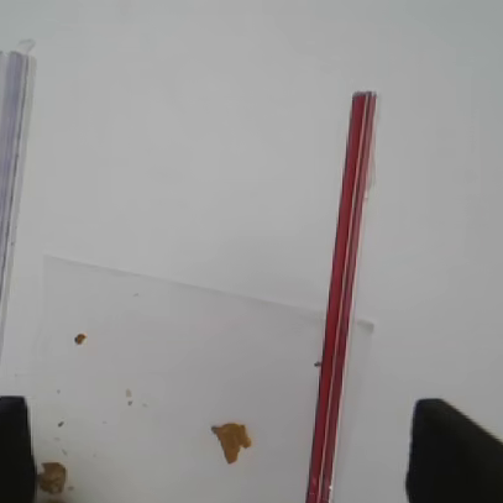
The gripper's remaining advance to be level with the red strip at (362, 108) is 19 cm.
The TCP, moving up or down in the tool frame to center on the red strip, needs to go 4 cm up.
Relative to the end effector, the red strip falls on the right.
